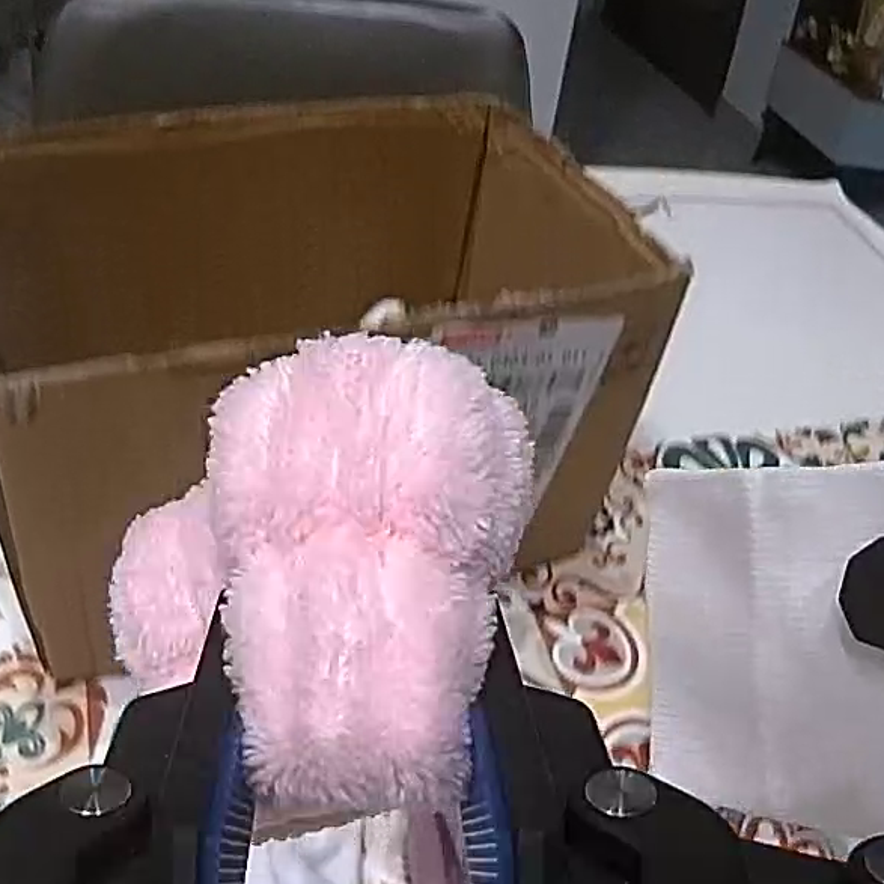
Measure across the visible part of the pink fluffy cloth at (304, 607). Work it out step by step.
True span: about 5.2 cm
Endpoints: (259, 795), (371, 336)
Span in pixels = sqrt((371 - 259)^2 + (795 - 336)^2) = 472 px
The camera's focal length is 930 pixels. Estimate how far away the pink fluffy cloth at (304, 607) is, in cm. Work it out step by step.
Distance from the camera = focal length * true span / span in pixels = 930 * 5.2 / 472 = 10.2 cm
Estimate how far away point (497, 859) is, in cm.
7.7
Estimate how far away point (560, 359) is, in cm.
29.7
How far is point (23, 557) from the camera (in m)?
0.27
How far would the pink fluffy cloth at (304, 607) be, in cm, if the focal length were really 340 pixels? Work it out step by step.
Distance from the camera = focal length * true span / span in pixels = 340 * 5.2 / 472 = 3.7 cm
